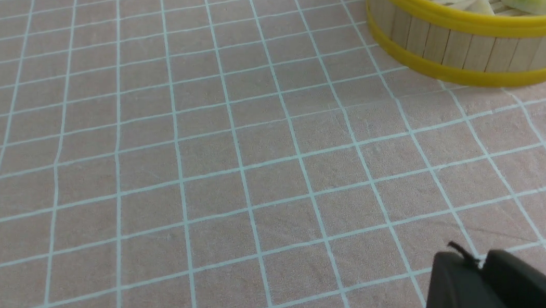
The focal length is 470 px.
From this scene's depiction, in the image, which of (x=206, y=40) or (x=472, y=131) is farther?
(x=206, y=40)

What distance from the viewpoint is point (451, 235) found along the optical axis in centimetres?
32.6

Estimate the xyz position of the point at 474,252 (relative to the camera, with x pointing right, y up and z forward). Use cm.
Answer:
(13.8, -6.7, 31.6)

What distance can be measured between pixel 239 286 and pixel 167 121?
17.5cm

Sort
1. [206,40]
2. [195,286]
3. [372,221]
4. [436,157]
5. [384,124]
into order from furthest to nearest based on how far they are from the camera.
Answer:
1. [206,40]
2. [384,124]
3. [436,157]
4. [372,221]
5. [195,286]

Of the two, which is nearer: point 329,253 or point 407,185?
point 329,253

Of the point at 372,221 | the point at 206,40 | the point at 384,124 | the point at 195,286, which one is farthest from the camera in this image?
the point at 206,40

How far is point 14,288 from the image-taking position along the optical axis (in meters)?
0.33

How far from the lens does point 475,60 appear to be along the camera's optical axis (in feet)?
1.31

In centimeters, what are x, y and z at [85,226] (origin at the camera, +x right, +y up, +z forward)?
(-14.1, -5.5, 35.8)

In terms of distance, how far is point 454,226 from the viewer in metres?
0.33

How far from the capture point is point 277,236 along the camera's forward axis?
33.8 centimetres

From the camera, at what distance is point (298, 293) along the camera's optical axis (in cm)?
30.9

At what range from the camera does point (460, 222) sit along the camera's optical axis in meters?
0.33

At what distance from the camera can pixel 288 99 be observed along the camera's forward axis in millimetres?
428

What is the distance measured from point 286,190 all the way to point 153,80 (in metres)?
0.19

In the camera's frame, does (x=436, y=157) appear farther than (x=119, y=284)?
Yes

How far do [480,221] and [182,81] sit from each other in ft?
0.95

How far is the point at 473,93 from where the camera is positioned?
0.41 meters

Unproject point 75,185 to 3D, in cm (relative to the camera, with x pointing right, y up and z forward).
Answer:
(-15.9, -2.6, 38.4)

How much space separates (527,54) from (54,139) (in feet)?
1.34

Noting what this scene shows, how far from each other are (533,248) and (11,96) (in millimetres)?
467

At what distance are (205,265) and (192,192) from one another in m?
0.07
